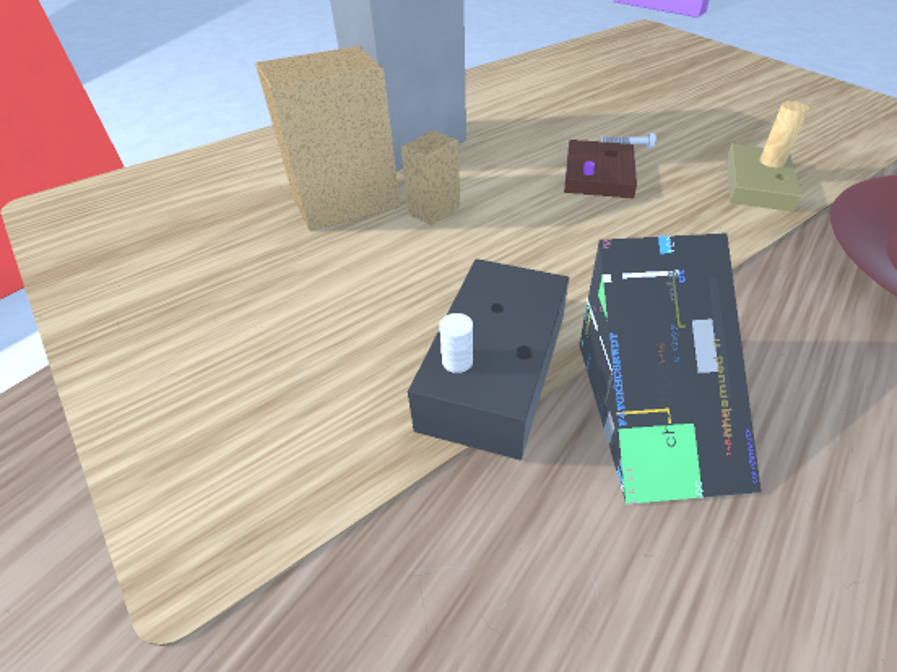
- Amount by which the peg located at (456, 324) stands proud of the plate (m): 0.02
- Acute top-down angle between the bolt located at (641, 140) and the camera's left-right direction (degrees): 2
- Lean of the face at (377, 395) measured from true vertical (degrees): 90
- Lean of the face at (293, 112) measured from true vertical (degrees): 0
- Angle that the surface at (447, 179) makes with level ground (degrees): 90
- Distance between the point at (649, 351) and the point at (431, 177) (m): 0.18
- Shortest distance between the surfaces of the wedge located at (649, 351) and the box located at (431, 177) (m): 0.14
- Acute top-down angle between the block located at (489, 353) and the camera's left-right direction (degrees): 70
